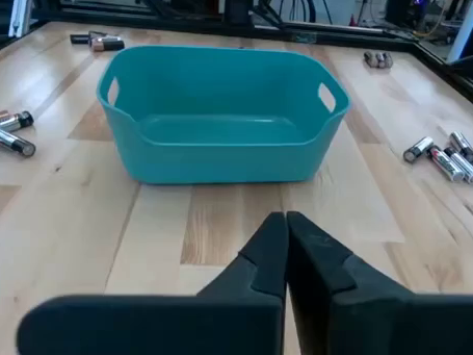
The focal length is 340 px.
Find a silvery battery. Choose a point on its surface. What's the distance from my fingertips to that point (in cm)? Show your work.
Where the fingertips would meet: at (281, 228), depth ≈ 10.9 cm
Silvery battery: at (439, 157), depth ≈ 35.9 cm
Ahead = object depth - fingertip depth = 35.9 - 10.9 = 25.0 cm
Right of the fingertips ≈ 19.3 cm
Down from the fingertips ≈ -3.2 cm
Distance = √(ahead² + right² + down²) = √(25.0² + 19.3² + (-3.2)²) = 31.7 cm
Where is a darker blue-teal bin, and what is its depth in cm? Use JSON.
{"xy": [224, 115], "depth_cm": 40.2}
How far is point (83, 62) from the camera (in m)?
0.492
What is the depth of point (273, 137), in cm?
37.3
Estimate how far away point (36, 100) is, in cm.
39.1
